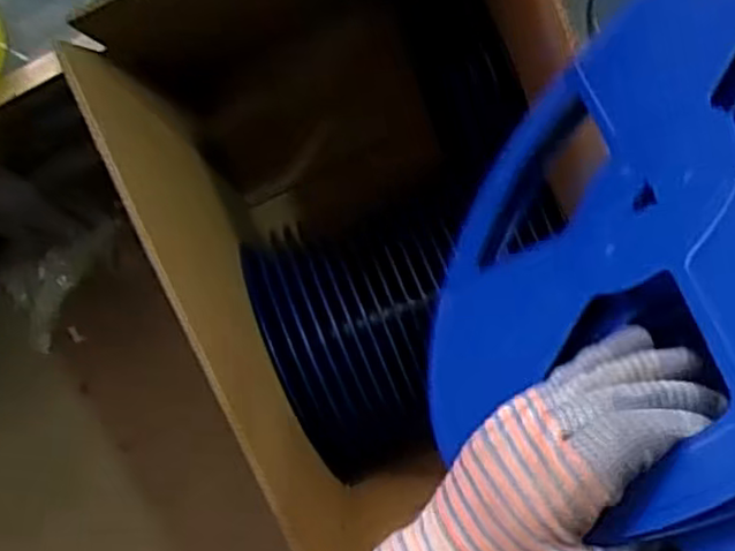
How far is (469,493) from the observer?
0.300 metres

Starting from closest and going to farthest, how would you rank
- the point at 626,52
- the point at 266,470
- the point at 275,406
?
the point at 626,52 < the point at 266,470 < the point at 275,406

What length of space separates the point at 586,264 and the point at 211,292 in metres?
0.429

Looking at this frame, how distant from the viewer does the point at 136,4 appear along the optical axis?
0.933m

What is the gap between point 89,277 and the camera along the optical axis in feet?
4.188

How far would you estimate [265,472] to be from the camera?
683 mm

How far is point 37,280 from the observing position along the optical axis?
4.043 feet

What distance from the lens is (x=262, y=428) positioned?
728 mm

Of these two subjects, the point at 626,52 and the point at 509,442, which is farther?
the point at 626,52

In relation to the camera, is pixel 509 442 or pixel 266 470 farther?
pixel 266 470

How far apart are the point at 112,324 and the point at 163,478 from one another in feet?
1.012

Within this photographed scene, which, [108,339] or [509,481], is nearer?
[509,481]

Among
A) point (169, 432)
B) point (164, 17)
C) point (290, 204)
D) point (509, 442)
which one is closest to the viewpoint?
point (509, 442)

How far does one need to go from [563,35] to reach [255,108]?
57.0cm

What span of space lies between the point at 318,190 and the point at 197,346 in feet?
1.949

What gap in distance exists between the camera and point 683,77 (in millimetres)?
401

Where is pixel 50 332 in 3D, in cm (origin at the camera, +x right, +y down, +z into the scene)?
(-51.0, 9.2, 124.2)

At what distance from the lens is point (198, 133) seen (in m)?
1.053

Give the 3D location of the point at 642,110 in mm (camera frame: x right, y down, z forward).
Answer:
(143, -86, 420)

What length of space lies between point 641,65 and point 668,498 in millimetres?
255

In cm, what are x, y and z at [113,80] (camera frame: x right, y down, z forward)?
(-22.3, -17.0, 69.2)

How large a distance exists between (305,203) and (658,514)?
96.7 cm

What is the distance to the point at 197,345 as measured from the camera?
0.644 meters
